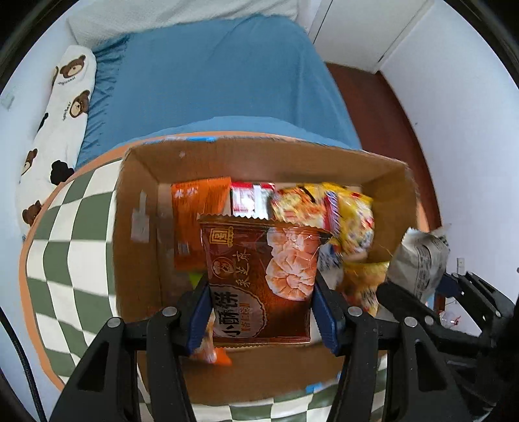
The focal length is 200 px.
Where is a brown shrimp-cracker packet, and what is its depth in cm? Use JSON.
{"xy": [259, 279], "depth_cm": 9.1}
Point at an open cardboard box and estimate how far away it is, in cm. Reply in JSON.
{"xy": [136, 259], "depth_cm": 16.4}
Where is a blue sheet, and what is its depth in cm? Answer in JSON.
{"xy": [220, 75], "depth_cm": 64.4}
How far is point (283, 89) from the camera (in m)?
0.66
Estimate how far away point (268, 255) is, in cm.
8.9
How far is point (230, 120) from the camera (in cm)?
33.0
